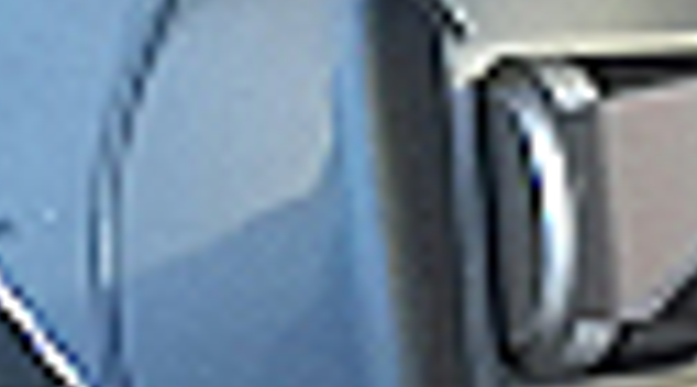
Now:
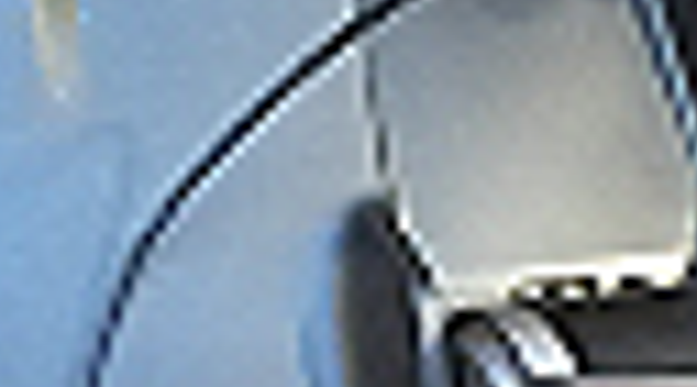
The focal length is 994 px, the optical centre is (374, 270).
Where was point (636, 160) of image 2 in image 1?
out of view
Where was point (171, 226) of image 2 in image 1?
out of view
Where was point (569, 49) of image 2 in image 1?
out of view
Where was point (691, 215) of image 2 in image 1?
out of view
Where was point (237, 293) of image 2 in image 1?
[267, 45]
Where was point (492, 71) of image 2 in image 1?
out of view
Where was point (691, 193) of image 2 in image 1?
out of view
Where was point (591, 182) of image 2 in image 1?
out of view
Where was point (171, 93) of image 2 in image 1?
out of view
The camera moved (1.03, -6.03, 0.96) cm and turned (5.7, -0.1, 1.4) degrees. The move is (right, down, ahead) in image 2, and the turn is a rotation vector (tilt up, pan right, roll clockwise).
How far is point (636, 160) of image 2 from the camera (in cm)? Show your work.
In image 1: out of view, so can't triangulate
Depth by eye ~ 50.5 cm
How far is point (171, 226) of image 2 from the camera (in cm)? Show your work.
In image 1: out of view, so can't triangulate
Depth by eye ~ 40.7 cm
